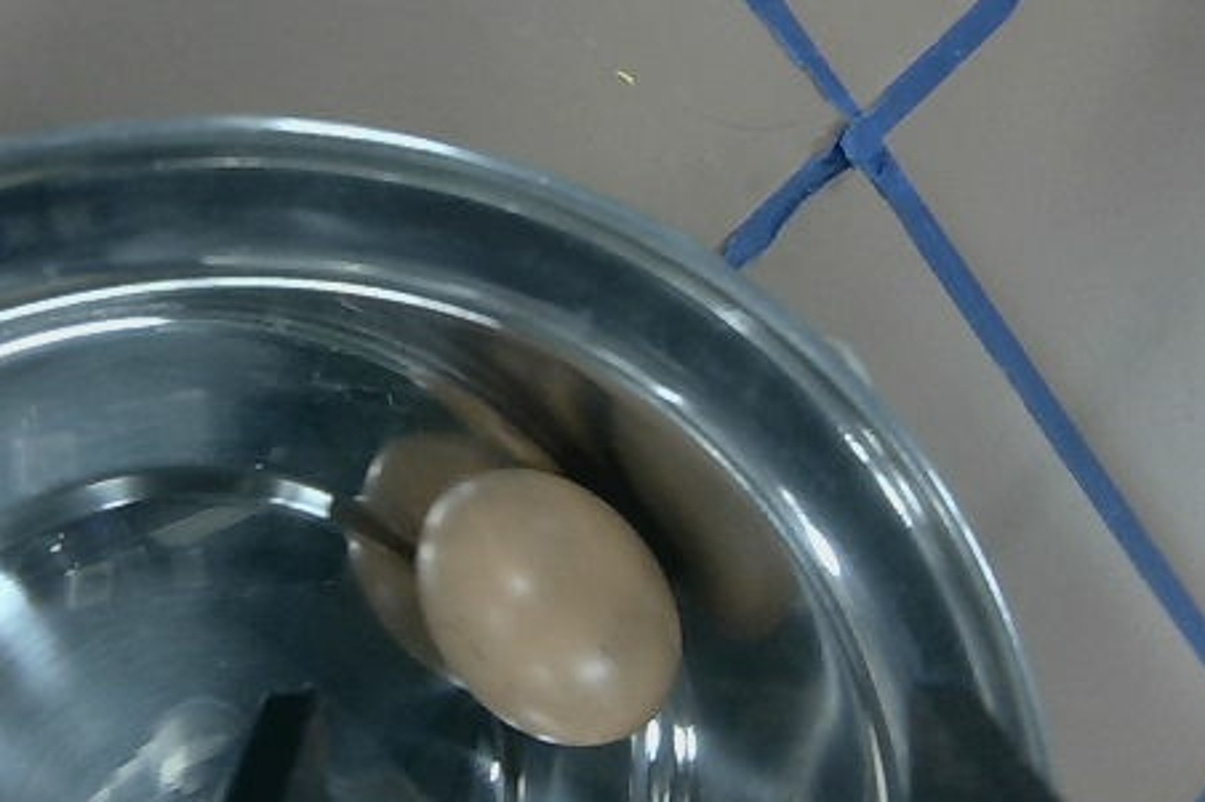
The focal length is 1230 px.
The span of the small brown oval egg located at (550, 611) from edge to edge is 0.056 meters.
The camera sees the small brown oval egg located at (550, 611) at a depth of 0.219 meters.
